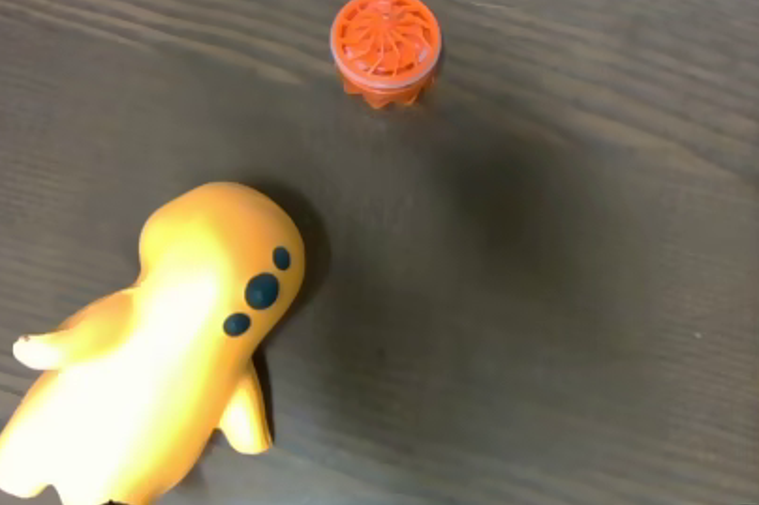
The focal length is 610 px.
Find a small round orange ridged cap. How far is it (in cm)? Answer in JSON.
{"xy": [384, 29], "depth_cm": 28.3}
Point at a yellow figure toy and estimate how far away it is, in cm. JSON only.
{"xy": [145, 383], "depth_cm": 21.0}
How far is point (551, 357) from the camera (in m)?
0.281
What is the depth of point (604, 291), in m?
0.289
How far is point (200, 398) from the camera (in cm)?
22.5
